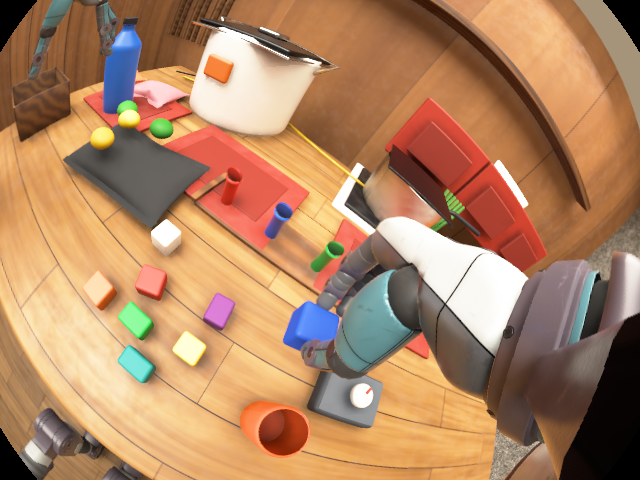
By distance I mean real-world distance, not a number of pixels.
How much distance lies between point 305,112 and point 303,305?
1.201 m

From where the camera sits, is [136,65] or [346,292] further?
[136,65]

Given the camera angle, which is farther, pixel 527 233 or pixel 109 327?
pixel 527 233

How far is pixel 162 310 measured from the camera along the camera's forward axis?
275mm

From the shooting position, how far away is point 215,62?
0.429 metres

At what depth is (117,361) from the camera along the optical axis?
0.191 metres

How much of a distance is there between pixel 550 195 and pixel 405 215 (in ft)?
3.823

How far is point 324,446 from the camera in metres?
0.266

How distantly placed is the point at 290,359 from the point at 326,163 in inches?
26.21

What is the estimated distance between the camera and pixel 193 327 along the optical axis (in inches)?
11.43

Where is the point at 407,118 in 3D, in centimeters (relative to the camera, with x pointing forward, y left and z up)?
(96.2, -44.6, 61.9)

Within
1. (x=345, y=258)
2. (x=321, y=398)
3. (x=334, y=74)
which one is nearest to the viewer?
(x=345, y=258)

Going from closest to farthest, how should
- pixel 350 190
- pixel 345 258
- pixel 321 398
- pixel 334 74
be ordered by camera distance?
pixel 345 258 → pixel 321 398 → pixel 350 190 → pixel 334 74

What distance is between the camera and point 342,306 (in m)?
0.221

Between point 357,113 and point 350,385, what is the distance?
1.169 metres

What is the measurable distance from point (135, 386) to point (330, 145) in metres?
1.299

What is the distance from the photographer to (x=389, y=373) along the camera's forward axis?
42.0cm

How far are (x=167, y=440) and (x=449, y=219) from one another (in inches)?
33.29

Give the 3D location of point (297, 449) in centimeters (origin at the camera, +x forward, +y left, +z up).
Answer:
(19.1, 2.8, -26.1)

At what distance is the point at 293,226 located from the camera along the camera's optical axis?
52.5cm

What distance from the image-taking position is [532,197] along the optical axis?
34.96 inches

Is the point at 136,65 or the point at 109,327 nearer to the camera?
the point at 109,327

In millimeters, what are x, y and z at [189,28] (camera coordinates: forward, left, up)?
(853, 907, 1470)
